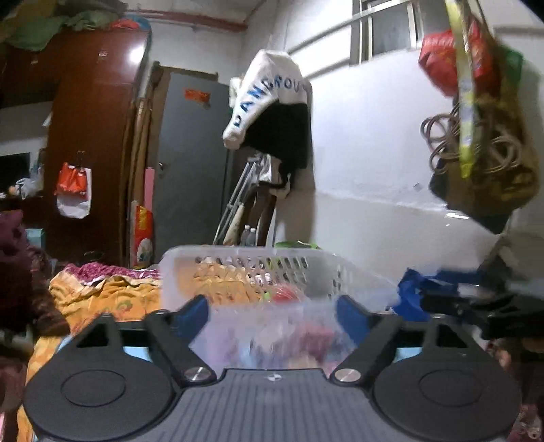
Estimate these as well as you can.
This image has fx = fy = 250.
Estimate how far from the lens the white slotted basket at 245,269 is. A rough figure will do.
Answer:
39cm.
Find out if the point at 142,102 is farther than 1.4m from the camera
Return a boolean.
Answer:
True
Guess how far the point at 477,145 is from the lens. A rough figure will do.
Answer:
40cm.
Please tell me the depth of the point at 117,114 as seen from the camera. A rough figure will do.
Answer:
172cm.
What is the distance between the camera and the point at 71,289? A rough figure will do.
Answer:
81cm.
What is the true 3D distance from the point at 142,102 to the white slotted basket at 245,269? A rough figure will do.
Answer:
266cm.
